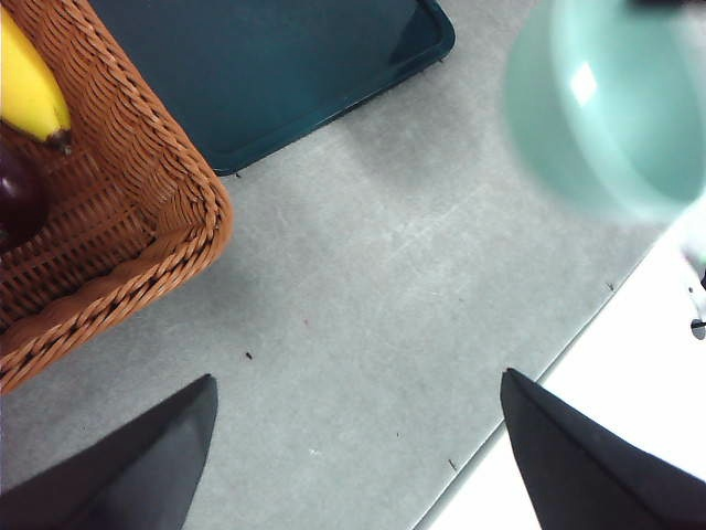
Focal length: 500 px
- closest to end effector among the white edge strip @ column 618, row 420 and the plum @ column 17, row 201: the plum
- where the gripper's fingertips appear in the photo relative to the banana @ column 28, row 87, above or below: below
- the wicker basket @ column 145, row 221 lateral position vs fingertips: 131mm to the left
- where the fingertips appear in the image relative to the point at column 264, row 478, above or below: above
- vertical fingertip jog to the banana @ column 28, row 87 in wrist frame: 66mm up
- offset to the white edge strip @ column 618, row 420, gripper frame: 207mm to the right / 189mm down / 233mm forward
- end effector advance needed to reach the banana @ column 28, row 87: 167mm
